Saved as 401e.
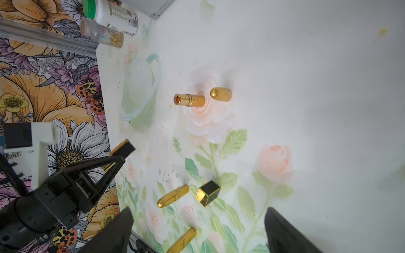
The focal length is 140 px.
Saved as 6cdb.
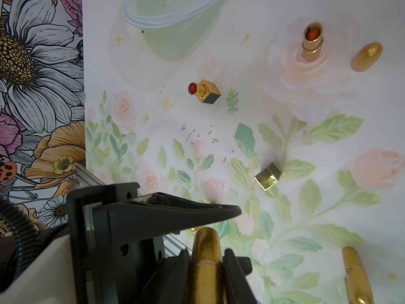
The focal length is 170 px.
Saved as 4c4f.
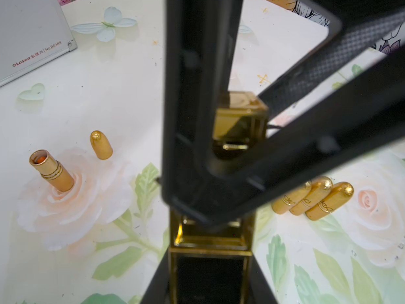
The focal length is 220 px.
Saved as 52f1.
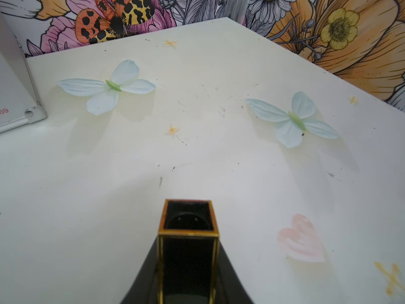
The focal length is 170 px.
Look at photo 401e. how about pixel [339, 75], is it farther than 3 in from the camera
Yes
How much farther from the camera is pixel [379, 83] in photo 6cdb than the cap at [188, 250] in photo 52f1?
4.7 in
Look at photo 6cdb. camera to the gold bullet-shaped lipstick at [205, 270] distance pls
~3.2 in
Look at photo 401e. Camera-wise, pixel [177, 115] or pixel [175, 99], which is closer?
Pixel [175, 99]
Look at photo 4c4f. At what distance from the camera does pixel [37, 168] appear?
~8.6 in
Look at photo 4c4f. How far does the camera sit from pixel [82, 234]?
~9.6 in
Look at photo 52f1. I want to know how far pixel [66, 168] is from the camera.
~5.7 in
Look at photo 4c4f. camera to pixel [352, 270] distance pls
~9.6 in
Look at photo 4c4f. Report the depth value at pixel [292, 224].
~10.3 in
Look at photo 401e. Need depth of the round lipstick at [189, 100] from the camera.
~9.2 in
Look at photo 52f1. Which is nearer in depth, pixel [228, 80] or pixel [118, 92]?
Pixel [118, 92]
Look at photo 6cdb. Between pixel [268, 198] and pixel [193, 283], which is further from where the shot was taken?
Pixel [268, 198]
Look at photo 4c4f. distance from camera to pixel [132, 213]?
~10.1 in
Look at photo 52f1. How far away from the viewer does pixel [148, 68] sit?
~9.9 in
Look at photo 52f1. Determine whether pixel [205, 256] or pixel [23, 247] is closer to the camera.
Pixel [205, 256]
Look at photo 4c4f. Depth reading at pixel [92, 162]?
~11.2 in
